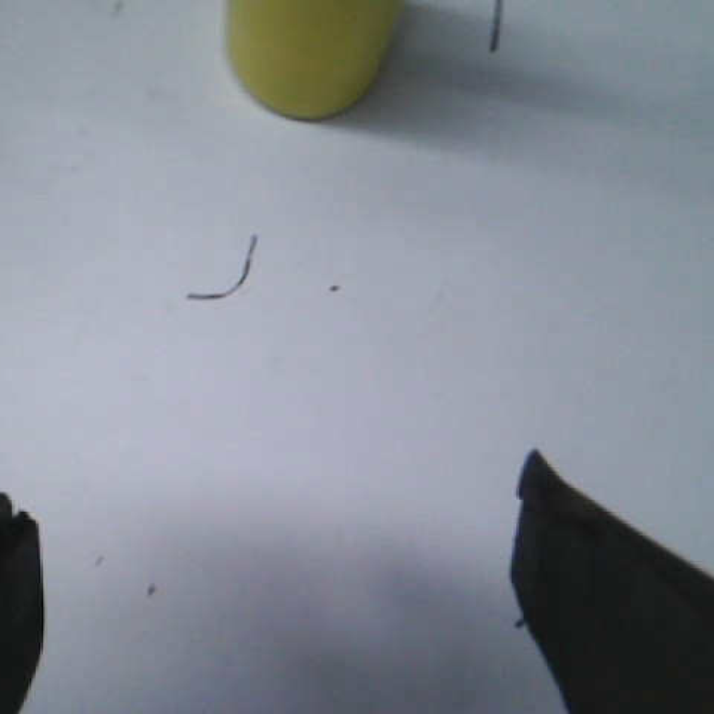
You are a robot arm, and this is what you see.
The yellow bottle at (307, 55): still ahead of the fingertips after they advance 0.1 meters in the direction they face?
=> yes
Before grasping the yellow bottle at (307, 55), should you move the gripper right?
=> yes
